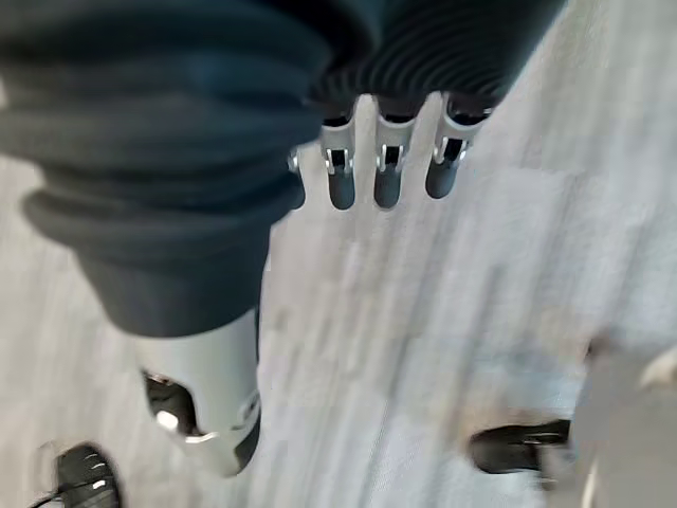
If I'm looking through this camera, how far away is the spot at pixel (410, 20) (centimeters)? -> 6.4
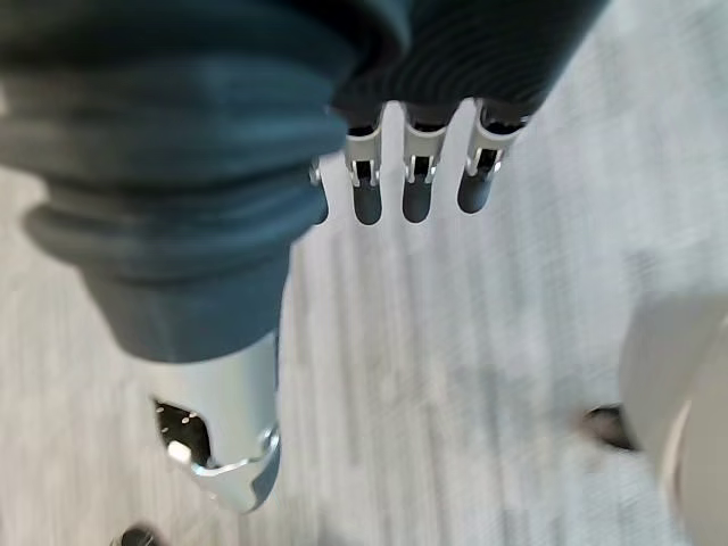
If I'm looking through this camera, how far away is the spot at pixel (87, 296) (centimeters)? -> 115.9
